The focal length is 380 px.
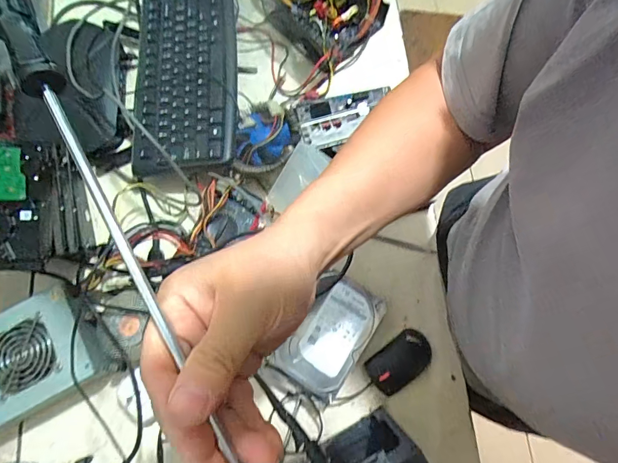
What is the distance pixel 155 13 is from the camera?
0.550 m

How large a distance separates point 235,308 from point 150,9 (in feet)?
1.845

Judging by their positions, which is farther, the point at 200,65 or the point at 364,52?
the point at 364,52

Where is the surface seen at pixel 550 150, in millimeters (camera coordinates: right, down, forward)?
(137, -46, 214)

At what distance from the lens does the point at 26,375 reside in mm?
437

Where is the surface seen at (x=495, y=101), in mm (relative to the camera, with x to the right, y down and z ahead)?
(133, -93, 268)

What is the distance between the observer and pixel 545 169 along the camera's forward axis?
220 millimetres

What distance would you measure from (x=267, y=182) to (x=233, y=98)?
129 mm

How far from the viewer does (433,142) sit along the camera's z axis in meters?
0.288

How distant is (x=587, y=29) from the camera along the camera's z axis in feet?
0.600

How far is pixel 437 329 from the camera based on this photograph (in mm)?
541

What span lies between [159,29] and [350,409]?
1.972ft

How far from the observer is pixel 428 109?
29.4cm

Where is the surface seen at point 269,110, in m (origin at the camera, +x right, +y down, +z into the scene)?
(-0.056, -0.172, 0.534)

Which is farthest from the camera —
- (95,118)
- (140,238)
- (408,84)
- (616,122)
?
(95,118)

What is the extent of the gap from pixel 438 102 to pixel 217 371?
251 mm

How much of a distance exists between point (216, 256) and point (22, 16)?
155 mm

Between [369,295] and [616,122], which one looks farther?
[369,295]

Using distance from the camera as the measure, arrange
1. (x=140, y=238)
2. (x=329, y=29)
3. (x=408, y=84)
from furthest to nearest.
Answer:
(x=329, y=29) > (x=140, y=238) > (x=408, y=84)

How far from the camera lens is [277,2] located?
59.6 centimetres

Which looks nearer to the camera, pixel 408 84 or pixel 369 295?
pixel 408 84

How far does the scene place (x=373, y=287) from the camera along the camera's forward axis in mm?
534

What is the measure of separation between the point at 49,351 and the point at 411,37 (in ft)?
3.754
